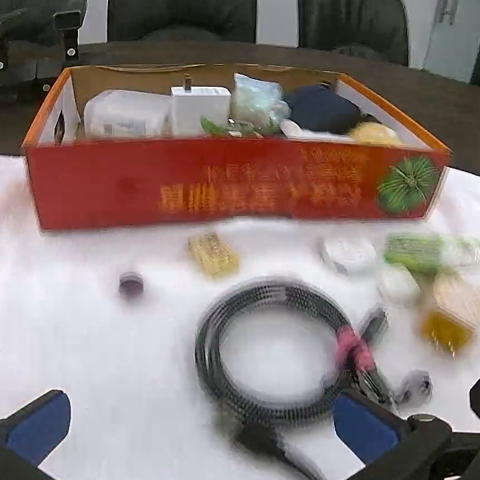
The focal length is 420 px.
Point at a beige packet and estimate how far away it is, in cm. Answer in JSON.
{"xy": [453, 306], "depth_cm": 22.4}
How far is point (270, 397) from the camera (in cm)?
21.0
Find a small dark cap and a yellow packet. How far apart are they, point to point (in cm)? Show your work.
Small dark cap: pixel (131, 285), depth ≈ 25.1 cm
Yellow packet: pixel (214, 253), depth ≈ 27.3 cm
Offset across the image ≈ 5.5 cm
Depth offset = 27.3 - 25.1 = 2.2 cm
Total distance = √(offset across the image² + depth offset²) = √(5.5² + 2.2²) = 5.9 cm
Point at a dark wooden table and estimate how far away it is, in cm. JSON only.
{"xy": [455, 105], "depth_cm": 66.8}
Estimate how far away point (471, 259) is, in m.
0.24
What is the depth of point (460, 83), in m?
0.85
